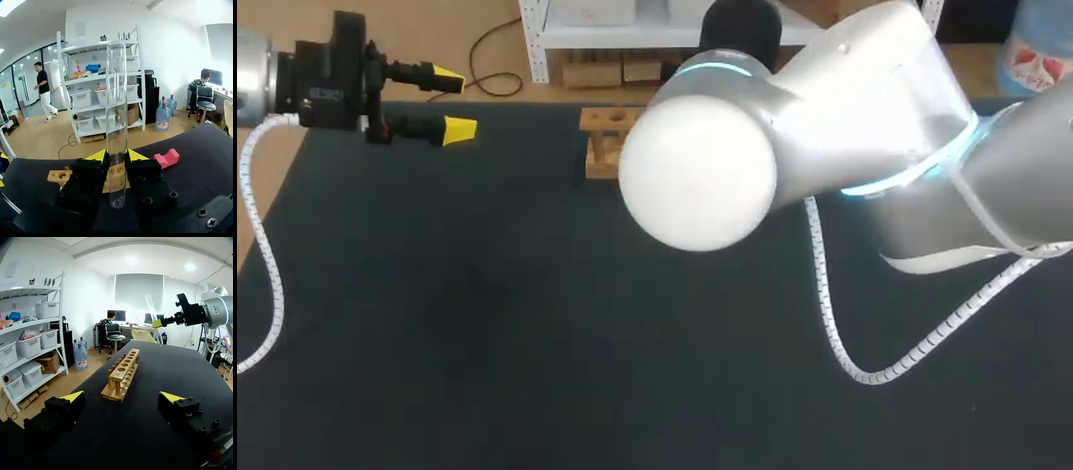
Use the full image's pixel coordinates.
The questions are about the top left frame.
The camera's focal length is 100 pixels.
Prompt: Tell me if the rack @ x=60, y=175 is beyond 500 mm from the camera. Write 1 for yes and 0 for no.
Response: 0

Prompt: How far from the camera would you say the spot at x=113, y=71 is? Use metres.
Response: 0.095 m

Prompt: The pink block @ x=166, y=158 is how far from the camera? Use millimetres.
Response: 298 mm

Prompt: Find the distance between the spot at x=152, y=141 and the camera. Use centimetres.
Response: 147.6 cm

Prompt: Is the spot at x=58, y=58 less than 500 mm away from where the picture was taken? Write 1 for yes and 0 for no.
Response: 0

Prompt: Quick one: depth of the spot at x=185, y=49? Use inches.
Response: 63.2 in

